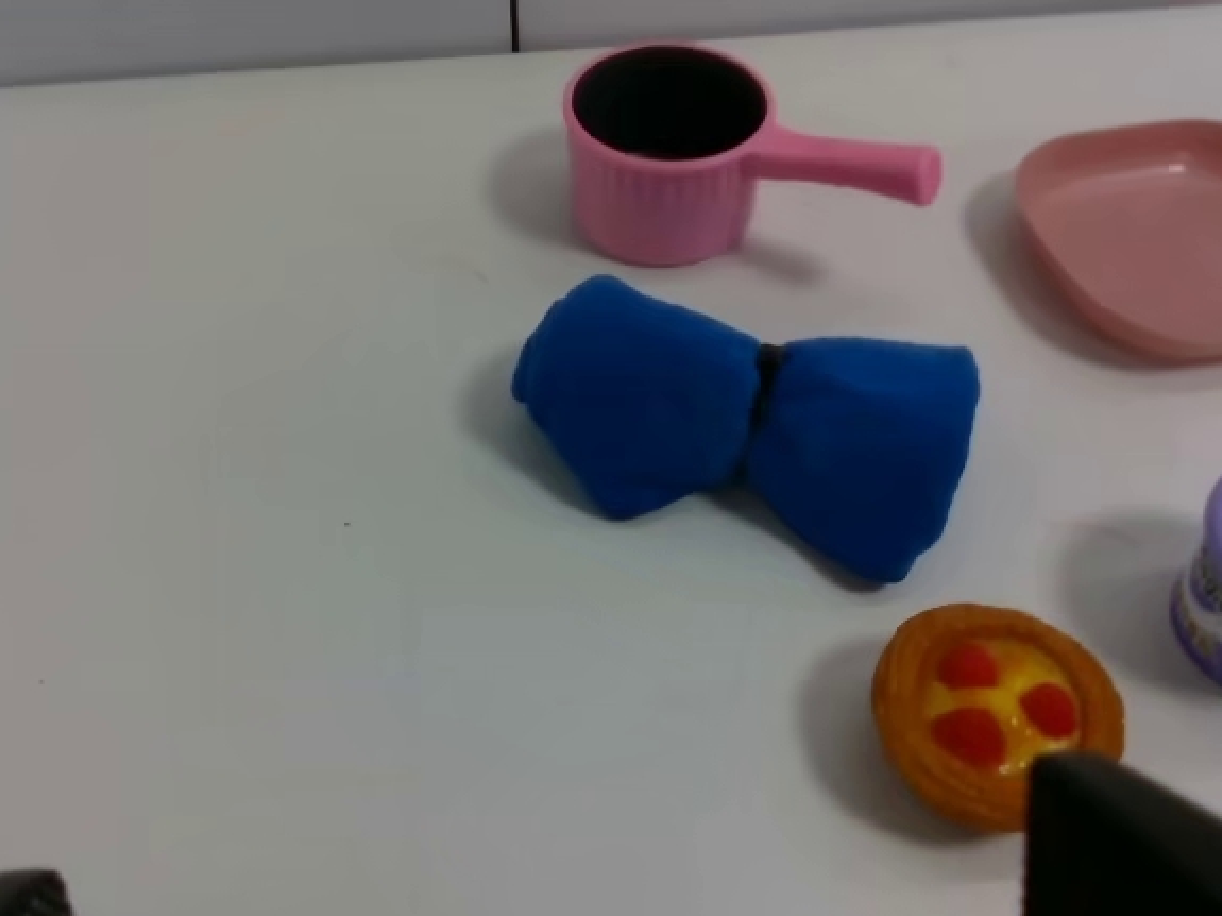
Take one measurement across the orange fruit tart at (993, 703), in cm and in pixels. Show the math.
True span ≈ 7.1 cm
Opposite edges: (898, 772), (1078, 642)
Apparent span = √((1078 − 898)² + (772 − 642)²) = 222 px
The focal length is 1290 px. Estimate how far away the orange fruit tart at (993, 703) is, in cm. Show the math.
Distance = focal length × true span ÷ apparent span = 1290 × 7.1 ÷ 222 = 41.3 cm
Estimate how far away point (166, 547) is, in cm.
48.5
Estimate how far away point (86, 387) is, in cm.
54.3
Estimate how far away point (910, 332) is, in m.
0.552
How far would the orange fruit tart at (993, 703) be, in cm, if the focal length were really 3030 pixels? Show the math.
Distance = focal length × true span ÷ apparent span = 3030 × 7.1 ÷ 222 = 96.9 cm
